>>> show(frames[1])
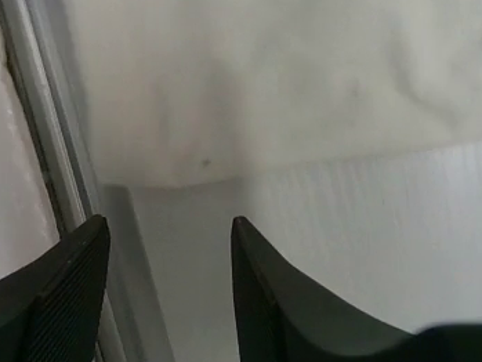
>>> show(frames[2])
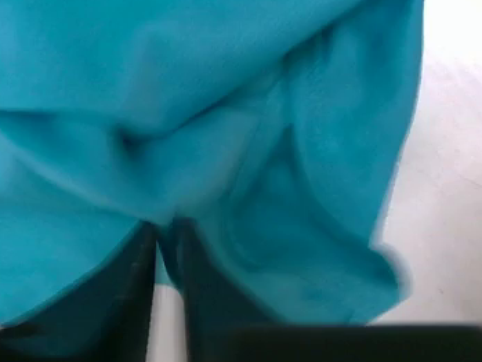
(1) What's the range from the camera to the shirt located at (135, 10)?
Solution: 211 mm.
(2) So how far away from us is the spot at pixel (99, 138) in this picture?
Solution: 218 mm.
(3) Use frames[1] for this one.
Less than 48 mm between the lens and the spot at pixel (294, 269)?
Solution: No.
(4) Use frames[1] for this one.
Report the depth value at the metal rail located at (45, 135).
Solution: 190 mm.
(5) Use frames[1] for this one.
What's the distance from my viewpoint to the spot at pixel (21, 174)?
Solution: 191 mm.
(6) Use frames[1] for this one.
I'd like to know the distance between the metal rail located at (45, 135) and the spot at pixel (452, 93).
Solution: 136 mm.
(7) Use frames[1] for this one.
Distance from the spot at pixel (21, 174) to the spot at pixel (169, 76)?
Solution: 66 mm.
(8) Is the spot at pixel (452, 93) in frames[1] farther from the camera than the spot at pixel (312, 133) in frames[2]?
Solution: No.
